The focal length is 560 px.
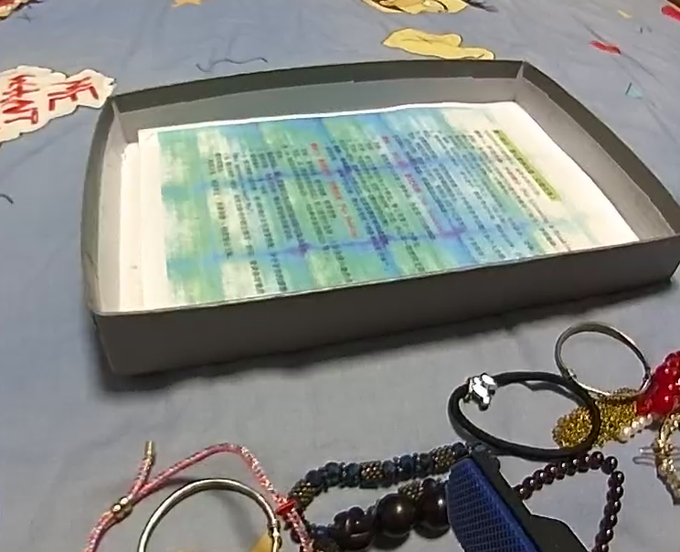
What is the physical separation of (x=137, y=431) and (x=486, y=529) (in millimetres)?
144

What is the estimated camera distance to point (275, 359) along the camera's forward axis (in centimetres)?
22.3

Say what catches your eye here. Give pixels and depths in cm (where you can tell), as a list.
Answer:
- black hair tie (506,423)
- shallow grey box (122,164): 30.9 cm
- pink cord bracelet (114,529)
- silver bangle (164,510)
- red bead hairpin (666,383): 21.5 cm

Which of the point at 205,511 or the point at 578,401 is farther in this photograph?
the point at 578,401

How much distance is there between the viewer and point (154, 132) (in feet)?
1.094

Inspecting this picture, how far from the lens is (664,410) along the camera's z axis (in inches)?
8.15

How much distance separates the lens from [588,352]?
0.237 meters

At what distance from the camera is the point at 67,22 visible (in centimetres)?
49.0

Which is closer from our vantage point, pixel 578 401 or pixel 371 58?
pixel 578 401

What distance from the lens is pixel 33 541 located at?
0.155 meters

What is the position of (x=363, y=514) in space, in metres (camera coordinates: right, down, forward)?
(0.010, 0.076, 0.170)

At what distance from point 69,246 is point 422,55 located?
1.087 feet

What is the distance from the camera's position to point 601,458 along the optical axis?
0.636 feet

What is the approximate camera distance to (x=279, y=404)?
8.23 inches

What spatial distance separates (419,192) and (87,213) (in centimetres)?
17.6

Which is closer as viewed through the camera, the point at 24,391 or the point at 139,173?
the point at 24,391

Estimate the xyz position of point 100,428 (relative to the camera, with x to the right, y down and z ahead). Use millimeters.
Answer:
(-89, 58, 193)

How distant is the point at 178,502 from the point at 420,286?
119mm
